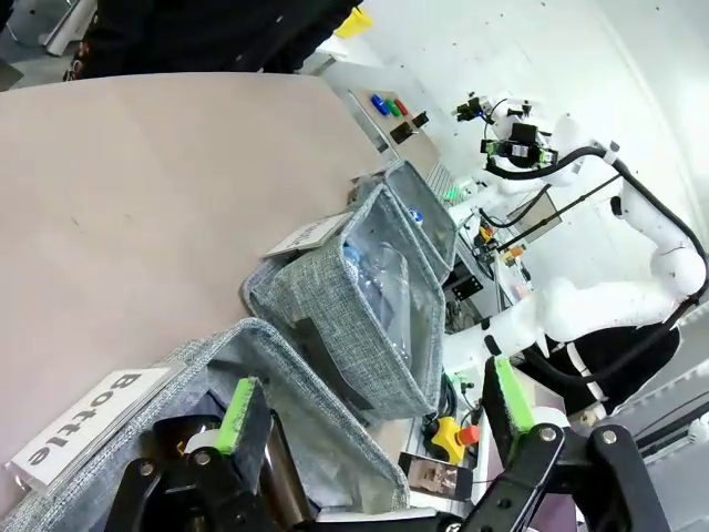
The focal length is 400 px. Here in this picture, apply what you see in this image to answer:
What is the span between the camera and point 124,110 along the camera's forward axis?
0.379 meters

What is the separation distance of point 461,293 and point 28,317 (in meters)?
2.046

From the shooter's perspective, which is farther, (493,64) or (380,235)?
(493,64)

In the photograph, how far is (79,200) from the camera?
0.290 metres

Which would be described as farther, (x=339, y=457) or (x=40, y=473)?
(x=339, y=457)

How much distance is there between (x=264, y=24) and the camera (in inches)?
23.54

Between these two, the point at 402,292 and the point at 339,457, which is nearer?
the point at 339,457

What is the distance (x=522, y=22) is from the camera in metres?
2.396

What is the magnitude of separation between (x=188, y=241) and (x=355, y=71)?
9.712ft

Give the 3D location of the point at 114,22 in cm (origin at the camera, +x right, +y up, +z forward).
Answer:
(-37.2, 38.4, 45.2)

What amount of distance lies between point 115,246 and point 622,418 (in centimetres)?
328.7

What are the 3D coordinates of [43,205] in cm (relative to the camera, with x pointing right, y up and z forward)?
(-25.8, 5.5, 25.7)

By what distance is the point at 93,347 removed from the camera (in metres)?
0.249

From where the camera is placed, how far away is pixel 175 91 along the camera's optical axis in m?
0.471

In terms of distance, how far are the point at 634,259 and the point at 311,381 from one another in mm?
3456

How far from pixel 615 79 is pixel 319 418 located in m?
3.157

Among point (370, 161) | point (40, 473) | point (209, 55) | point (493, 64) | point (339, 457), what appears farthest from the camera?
point (493, 64)

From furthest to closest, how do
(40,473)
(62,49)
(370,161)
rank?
1. (62,49)
2. (370,161)
3. (40,473)

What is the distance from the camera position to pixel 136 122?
38.9cm

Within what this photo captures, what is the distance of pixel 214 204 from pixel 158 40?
0.353 m

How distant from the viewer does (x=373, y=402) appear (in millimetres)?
409

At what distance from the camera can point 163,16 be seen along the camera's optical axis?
49.6 cm

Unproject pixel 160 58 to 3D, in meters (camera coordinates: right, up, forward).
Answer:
(-0.328, 0.358, 0.550)
